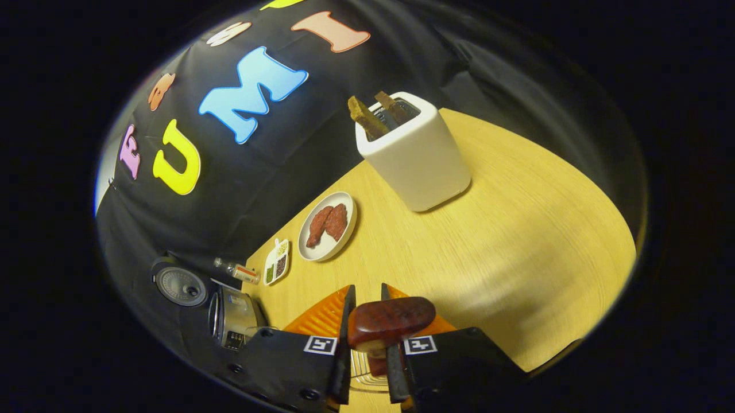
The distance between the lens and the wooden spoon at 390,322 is 6.7 cm.
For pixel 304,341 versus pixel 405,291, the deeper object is pixel 405,291.
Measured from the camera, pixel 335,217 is 43.7 cm away.
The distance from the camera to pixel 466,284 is 19.2 cm.
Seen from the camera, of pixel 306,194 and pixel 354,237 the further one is pixel 306,194.
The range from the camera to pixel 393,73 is 46.7 cm.
